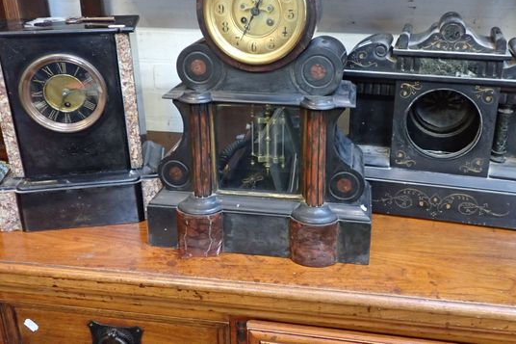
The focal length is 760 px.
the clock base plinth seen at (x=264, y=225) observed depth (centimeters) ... 112.6
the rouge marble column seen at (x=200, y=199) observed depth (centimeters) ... 112.9
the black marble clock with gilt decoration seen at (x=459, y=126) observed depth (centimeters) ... 127.4
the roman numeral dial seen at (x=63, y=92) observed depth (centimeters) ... 116.6
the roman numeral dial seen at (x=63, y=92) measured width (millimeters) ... 134
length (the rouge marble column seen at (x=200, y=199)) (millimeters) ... 222
